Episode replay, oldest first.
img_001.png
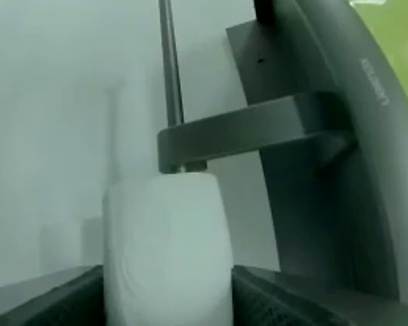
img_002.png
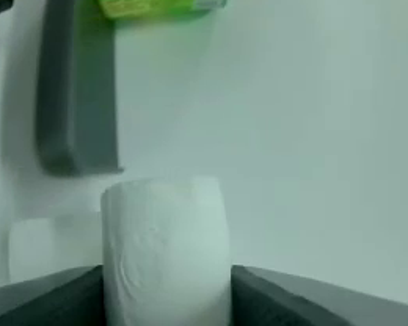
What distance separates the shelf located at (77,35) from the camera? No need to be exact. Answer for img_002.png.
0.10m
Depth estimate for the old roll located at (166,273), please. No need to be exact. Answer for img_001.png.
0.07m
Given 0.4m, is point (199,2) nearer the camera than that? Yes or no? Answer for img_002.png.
yes
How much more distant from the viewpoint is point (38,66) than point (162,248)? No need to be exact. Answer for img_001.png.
0.23m
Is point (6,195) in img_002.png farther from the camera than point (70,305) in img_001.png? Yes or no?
yes
